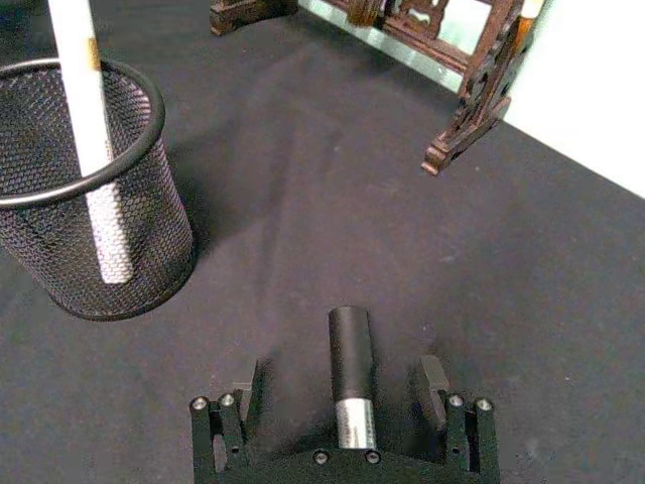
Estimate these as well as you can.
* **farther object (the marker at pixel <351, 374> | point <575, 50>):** point <575, 50>
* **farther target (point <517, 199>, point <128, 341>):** point <517, 199>
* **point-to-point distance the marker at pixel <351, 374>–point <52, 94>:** 188 mm
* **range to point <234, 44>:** 373 mm
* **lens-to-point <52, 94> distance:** 180 mm
